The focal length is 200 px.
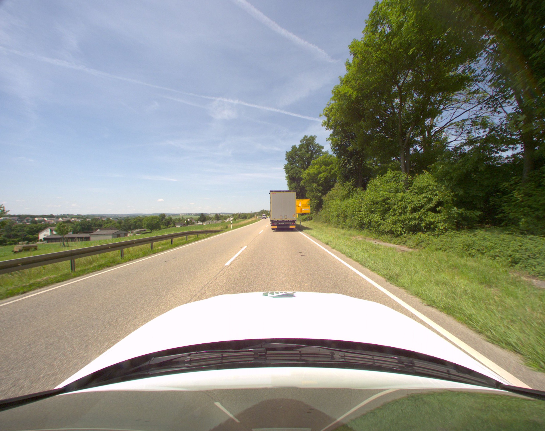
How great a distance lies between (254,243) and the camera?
447 inches

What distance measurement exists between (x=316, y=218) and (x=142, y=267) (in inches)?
1211

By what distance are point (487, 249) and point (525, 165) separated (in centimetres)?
740

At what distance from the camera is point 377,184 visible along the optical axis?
13.1m

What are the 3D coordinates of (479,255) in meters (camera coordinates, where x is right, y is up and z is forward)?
(6.14, -1.22, 6.17)

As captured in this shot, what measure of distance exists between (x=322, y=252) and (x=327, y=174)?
26.0 metres

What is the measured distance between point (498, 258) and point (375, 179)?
1115 centimetres

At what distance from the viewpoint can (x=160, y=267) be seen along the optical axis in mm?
6727

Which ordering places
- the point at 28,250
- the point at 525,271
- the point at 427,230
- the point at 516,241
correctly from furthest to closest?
the point at 28,250 > the point at 427,230 > the point at 516,241 > the point at 525,271

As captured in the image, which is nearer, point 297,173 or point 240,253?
point 240,253

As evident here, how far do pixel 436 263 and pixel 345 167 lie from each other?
16.3 m

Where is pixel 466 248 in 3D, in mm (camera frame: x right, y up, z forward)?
(6155, -1098, 6586)

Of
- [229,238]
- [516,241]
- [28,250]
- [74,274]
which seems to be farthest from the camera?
[28,250]

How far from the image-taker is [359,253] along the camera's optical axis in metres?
7.27

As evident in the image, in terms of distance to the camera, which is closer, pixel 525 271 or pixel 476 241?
pixel 525 271

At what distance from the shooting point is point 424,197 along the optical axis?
9631mm

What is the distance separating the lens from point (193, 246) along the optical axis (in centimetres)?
1162

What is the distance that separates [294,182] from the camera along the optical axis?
51867mm

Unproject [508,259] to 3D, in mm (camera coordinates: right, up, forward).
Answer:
(6225, -1191, 5456)

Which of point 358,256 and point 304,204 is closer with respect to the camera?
point 358,256

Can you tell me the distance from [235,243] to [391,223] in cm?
881

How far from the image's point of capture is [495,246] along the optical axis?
236 inches

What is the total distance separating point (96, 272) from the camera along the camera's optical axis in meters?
6.55
